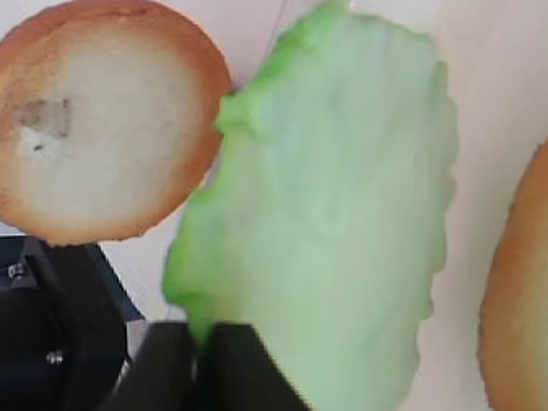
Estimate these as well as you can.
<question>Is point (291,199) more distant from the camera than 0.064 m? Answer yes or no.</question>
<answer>Yes</answer>
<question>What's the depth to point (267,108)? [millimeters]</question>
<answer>140</answer>
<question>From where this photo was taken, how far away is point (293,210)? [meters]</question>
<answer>0.147</answer>
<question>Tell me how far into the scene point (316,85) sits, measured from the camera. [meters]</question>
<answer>0.149</answer>
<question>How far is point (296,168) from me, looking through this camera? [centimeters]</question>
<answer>14.7</answer>
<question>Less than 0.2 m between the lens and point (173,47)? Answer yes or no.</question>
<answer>No</answer>
